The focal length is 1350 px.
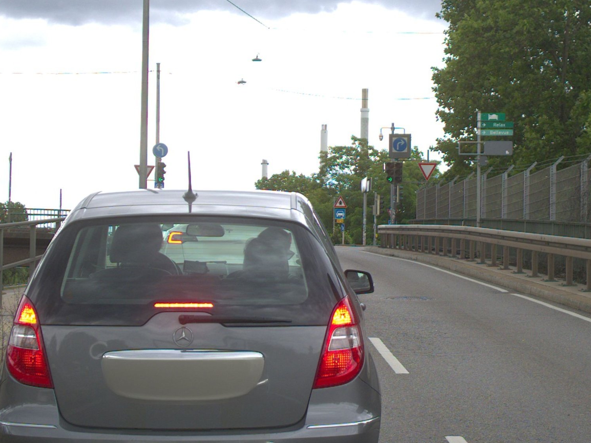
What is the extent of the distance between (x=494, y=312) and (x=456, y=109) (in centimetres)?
2452

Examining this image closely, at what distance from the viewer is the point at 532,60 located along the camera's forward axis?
35.9 meters

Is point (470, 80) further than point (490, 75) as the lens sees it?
Yes

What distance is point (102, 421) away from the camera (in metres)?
5.71

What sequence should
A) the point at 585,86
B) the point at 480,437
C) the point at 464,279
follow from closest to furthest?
the point at 480,437 → the point at 464,279 → the point at 585,86

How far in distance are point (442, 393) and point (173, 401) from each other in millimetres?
5329

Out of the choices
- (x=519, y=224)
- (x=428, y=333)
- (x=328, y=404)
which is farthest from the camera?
(x=519, y=224)

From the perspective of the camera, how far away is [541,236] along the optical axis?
24779mm

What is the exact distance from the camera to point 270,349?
5734 millimetres

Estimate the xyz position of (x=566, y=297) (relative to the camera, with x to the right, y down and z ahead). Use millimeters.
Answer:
(4093, 1137, 20411)

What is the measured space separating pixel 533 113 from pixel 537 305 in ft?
64.6

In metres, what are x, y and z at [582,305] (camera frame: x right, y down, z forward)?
(4.14, 1.21, 19.47)

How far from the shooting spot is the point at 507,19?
1488 inches

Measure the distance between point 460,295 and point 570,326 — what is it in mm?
5411

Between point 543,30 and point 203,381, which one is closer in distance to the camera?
point 203,381

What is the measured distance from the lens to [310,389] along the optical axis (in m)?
5.75

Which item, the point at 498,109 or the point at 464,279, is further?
the point at 498,109

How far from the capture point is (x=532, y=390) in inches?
435

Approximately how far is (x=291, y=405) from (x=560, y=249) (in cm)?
1803

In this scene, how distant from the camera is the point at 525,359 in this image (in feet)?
42.9

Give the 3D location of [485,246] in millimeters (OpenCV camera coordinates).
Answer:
(4448, 571, 31638)

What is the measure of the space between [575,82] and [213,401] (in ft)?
107

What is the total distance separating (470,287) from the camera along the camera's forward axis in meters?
24.3
